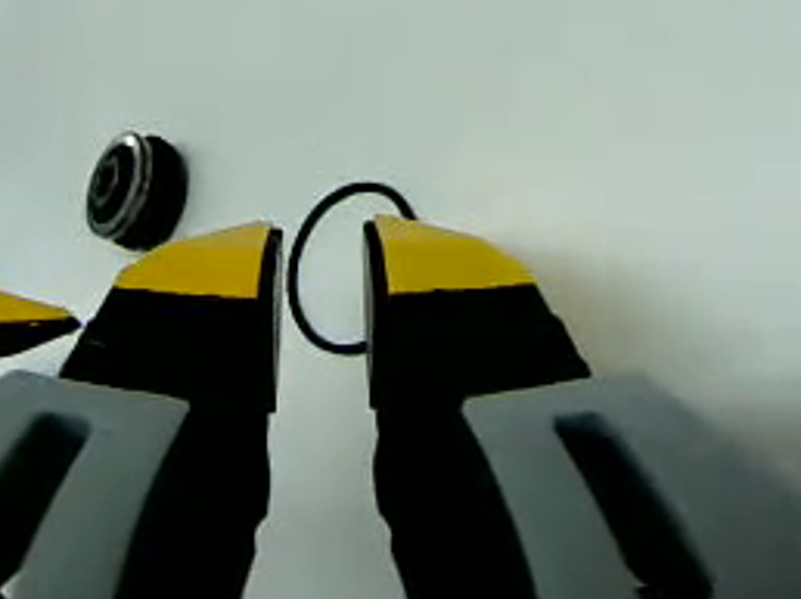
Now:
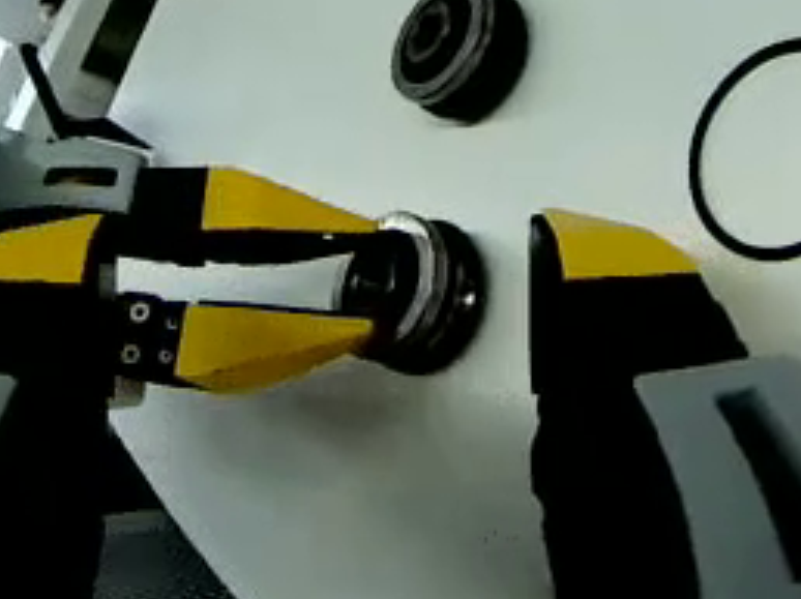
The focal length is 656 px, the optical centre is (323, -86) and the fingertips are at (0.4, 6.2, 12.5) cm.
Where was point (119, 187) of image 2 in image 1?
out of view
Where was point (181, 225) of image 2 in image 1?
out of view
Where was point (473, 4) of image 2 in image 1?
[136, 158]
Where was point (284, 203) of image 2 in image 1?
out of view
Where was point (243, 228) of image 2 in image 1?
out of view
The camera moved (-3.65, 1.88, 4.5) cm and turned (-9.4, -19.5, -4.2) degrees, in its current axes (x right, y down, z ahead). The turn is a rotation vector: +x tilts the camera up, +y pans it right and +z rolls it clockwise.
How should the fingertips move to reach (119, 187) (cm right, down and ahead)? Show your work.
In image 1: out of view, so can't triangulate
Depth ≈ 17.2 cm
Right of the camera ≈ -5.9 cm
Down from the camera ≈ 7.9 cm
Offset = (right, down, depth) - fingertips = (-5.9, 7.9, 17.2) - (0.4, 6.2, 12.5) = (-6.3, 1.7, 4.7) cm
Would the fingertips close on that exact spot? no
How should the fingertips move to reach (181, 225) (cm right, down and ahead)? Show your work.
In image 1: out of view, so can't triangulate
Depth ≈ 16.0 cm
Right of the camera ≈ -3.8 cm
Down from the camera ≈ 8.4 cm
Offset = (right, down, depth) - fingertips = (-3.8, 8.4, 16.0) - (0.4, 6.2, 12.5) = (-4.2, 2.2, 3.5) cm
Would the fingertips close on that exact spot? no
